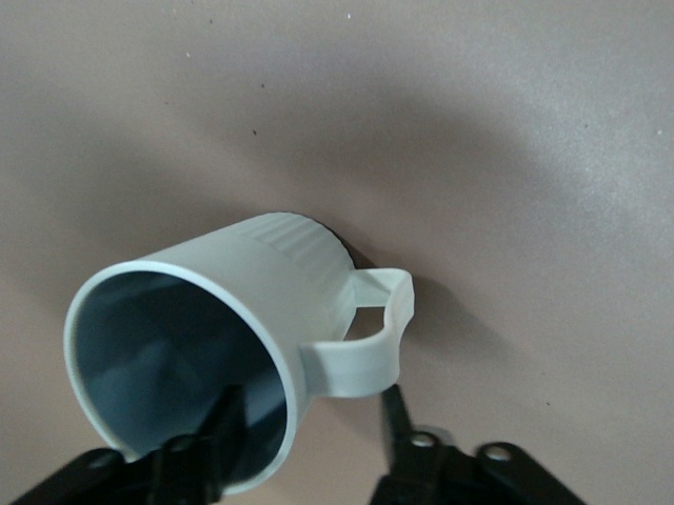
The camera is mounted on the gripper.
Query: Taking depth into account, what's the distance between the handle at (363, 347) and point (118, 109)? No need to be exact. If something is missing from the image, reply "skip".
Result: Roughly 19 centimeters.
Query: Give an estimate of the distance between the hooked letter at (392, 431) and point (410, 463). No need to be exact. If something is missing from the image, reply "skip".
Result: skip
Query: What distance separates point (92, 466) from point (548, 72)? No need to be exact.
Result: It comes to 19 centimeters.
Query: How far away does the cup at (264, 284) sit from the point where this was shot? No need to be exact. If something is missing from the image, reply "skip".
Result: Its depth is about 12 centimeters.
